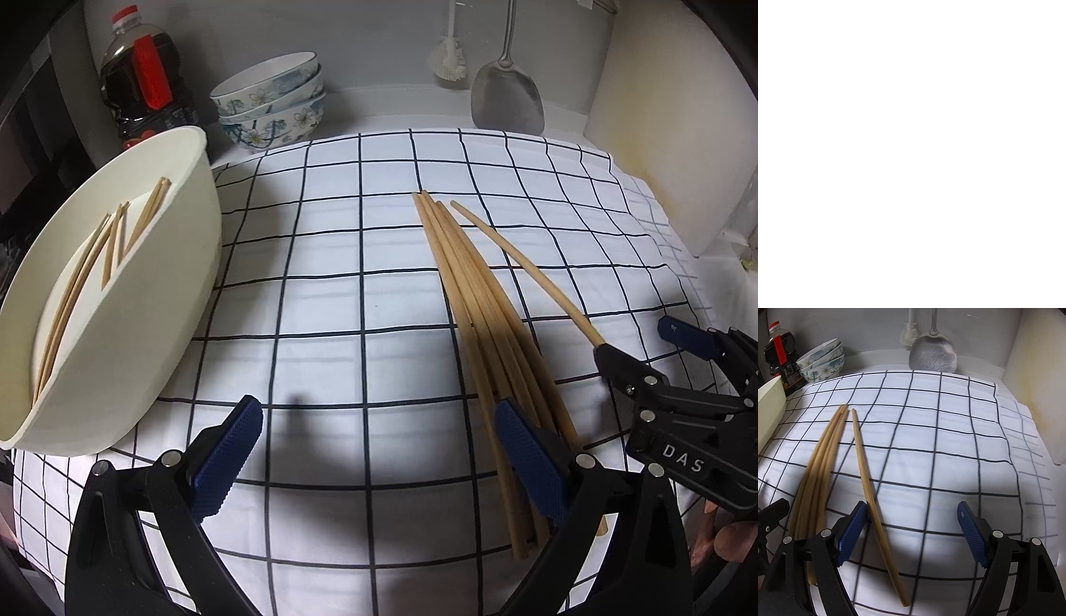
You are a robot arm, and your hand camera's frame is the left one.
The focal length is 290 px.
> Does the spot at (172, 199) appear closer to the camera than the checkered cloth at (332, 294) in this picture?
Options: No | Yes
Yes
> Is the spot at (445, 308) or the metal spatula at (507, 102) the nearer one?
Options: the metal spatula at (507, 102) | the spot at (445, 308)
the spot at (445, 308)
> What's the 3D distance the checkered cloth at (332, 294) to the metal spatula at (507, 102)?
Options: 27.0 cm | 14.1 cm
27.0 cm
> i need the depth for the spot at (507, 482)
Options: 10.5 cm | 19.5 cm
10.5 cm
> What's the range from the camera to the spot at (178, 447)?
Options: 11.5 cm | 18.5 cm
11.5 cm
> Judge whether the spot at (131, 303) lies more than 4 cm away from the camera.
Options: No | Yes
Yes
